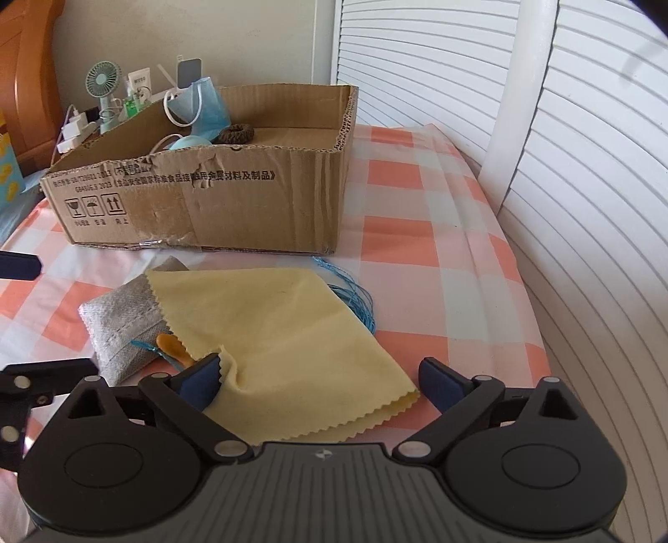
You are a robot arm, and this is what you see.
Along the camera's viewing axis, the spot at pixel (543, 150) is 22.9 cm out.
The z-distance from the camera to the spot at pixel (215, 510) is 4.2 cm.
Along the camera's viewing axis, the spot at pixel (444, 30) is 33.2 cm out.
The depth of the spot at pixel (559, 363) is 25.2 cm.
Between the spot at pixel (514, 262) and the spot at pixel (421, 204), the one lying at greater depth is the spot at pixel (421, 204).
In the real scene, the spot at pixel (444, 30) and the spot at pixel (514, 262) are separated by 39.2 cm, point to point.
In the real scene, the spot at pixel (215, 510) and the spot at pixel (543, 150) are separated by 34.5 cm, point to point.
